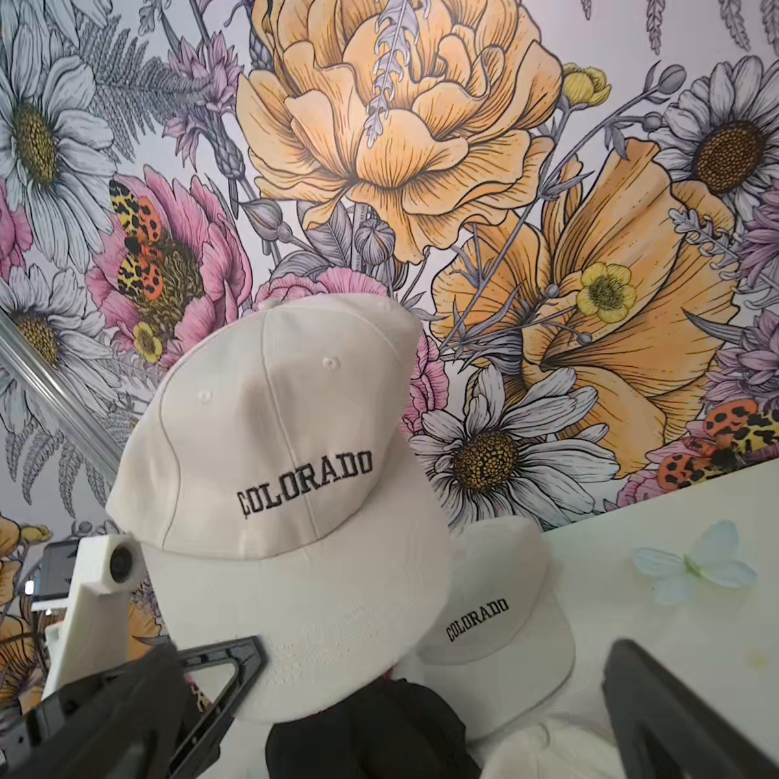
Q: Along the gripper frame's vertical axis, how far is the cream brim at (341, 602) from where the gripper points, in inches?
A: 4.3 in down
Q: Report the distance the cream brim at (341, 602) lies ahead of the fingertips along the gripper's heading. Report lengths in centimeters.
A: 10.8 cm
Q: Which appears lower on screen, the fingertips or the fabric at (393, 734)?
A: the fabric at (393, 734)
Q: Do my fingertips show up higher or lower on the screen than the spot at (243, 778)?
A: higher
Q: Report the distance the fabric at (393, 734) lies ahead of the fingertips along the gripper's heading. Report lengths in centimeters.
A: 15.5 cm
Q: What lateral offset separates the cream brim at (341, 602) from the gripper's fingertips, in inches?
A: 1.2 in to the left
